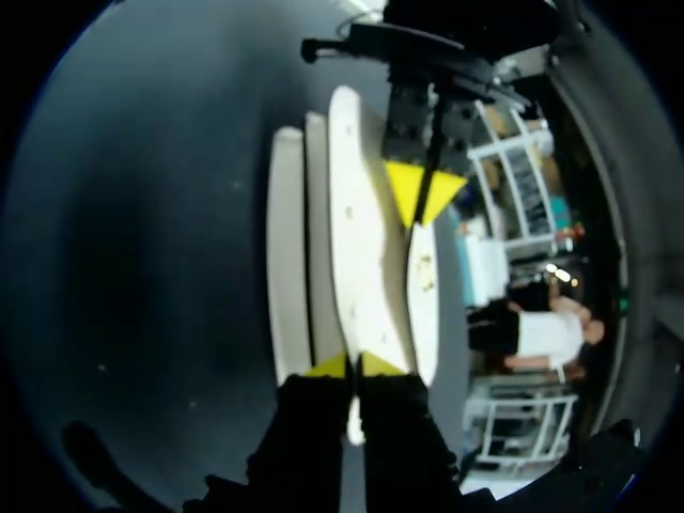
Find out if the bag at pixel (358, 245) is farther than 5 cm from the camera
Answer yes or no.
yes

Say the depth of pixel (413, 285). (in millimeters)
144 mm

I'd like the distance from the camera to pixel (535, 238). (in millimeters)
1876 mm

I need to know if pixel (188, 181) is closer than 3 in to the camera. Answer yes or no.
no

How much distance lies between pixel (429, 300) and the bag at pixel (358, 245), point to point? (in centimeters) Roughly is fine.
9 cm

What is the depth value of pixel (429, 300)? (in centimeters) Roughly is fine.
17 cm

